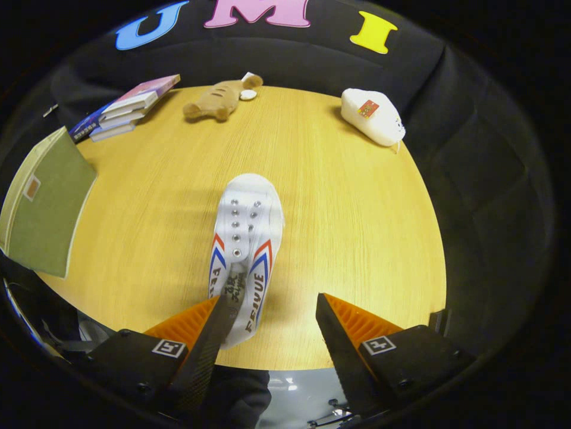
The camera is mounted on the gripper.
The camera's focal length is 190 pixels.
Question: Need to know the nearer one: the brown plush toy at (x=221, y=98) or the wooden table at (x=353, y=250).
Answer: the wooden table

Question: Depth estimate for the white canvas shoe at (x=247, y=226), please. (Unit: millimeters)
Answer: 220 millimeters

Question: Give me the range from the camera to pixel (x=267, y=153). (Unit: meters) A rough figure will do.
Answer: 0.34 meters

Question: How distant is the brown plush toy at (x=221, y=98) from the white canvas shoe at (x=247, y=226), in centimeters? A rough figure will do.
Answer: 36 centimeters

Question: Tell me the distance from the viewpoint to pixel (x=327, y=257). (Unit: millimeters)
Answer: 257 millimeters

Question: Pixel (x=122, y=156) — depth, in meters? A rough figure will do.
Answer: 0.31 meters

